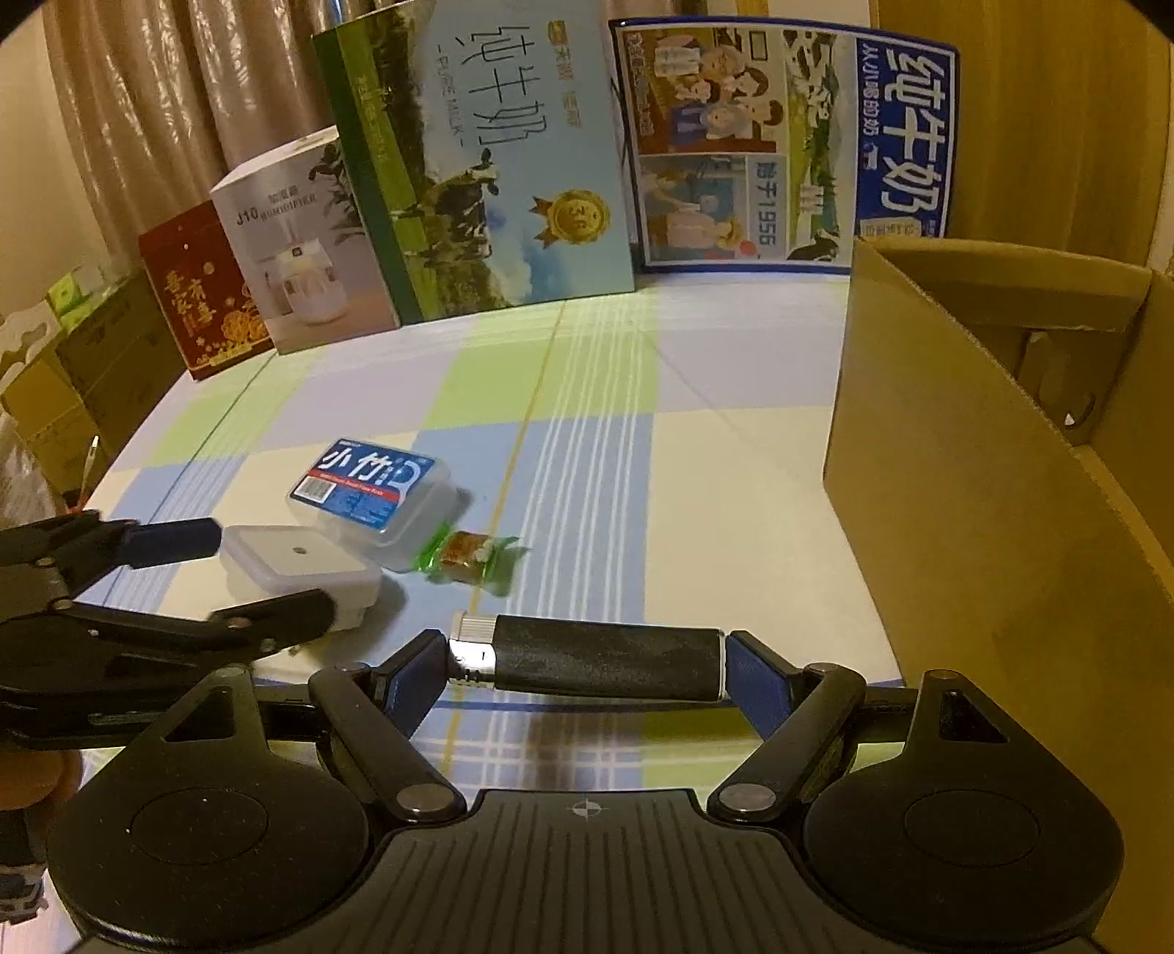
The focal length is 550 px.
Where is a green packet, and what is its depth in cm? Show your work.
Position in the image: (467, 558)
Endpoints: (461, 581), (470, 532)
Size in the image = √((470 - 461)² + (581 - 532)²) = 50 px
Actual size ≈ 2.2 cm
Distance = focal length · actual size / size in the image = 550 · 2.2 / 50 = 24.2 cm
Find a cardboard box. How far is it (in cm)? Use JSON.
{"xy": [1000, 485], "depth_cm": 10.8}
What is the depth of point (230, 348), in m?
0.44
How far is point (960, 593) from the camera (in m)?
0.14
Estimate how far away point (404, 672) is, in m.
0.10
